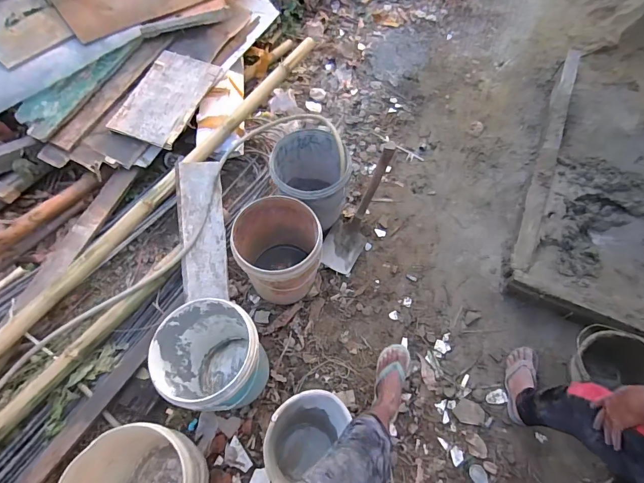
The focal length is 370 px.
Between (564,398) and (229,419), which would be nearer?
(564,398)

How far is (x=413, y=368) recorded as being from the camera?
4.528 ft

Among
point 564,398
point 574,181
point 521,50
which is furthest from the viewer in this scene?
point 521,50

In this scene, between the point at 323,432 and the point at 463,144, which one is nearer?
the point at 323,432

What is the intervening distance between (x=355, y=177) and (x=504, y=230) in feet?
2.369

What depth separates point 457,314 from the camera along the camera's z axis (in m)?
1.470

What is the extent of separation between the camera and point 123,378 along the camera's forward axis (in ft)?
4.159

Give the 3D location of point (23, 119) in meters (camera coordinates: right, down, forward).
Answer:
(-1.218, -0.500, 1.533)

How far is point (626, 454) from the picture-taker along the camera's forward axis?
2.530ft

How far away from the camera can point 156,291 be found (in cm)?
140.0

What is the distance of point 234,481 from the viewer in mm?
1221

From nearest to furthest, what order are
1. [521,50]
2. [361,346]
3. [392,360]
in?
[392,360] < [361,346] < [521,50]

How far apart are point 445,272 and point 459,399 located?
497 millimetres

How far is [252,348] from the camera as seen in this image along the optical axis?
106.5cm

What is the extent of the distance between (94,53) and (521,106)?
2.125 m

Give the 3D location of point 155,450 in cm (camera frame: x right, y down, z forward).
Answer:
(-56.0, 70.7, 125.0)

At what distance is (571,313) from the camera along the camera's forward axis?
52.41 inches

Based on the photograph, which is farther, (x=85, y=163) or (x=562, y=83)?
(x=562, y=83)

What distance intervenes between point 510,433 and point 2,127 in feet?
7.825

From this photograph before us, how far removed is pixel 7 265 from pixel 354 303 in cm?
138.9

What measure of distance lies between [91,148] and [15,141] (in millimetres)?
360

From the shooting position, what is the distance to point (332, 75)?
2.105m

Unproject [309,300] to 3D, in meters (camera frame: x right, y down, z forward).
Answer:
(-0.049, 0.241, 1.503)
